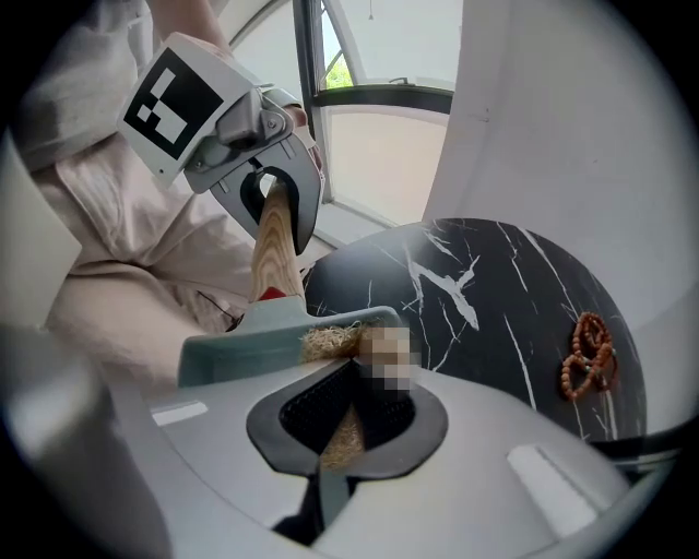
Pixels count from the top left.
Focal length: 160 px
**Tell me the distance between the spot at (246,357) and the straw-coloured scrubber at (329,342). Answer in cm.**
approximately 7.2 cm

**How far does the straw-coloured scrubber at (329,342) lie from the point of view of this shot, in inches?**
approximately 4.5 in

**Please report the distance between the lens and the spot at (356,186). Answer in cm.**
approximately 118.0 cm

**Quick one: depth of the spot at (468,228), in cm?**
approximately 19.9 cm

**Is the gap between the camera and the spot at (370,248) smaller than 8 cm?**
no

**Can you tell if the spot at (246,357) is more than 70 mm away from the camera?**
yes

